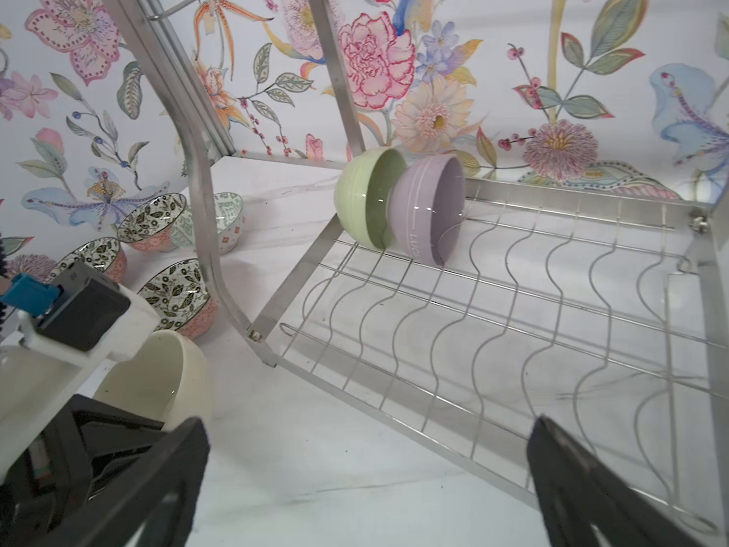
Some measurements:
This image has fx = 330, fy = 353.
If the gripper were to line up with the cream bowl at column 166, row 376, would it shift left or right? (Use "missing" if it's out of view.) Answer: Left
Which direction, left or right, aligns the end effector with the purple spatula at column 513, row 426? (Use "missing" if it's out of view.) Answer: missing
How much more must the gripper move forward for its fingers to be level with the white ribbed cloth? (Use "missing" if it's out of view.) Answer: missing
